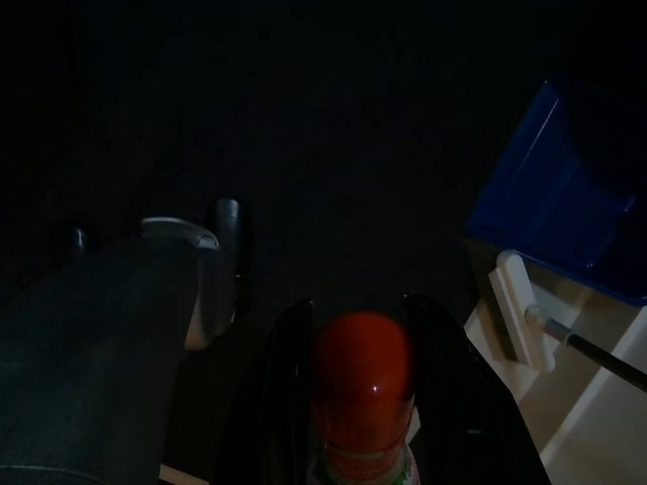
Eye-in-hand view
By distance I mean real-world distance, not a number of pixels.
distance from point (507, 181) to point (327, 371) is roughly 0.587 meters
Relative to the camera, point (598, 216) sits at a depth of 0.567 meters.
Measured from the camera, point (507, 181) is 0.595 meters away.
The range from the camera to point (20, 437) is 0.110 meters.
